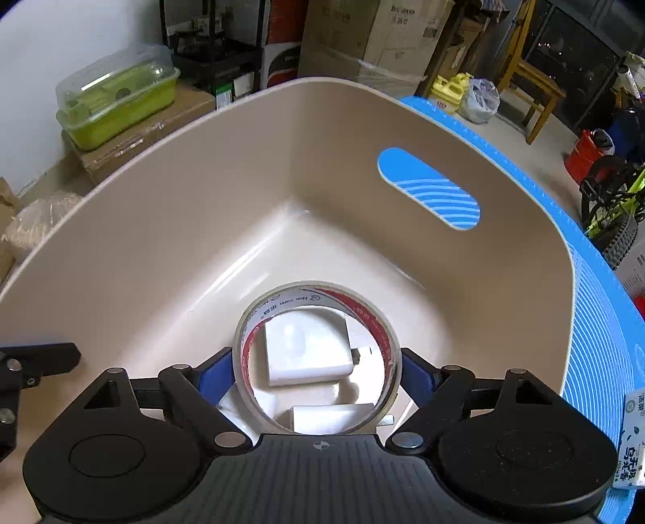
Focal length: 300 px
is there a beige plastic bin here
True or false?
True.

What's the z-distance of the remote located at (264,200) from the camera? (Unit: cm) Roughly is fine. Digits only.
Not in this picture.

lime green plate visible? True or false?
False.

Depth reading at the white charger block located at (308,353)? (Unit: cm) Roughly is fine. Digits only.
17

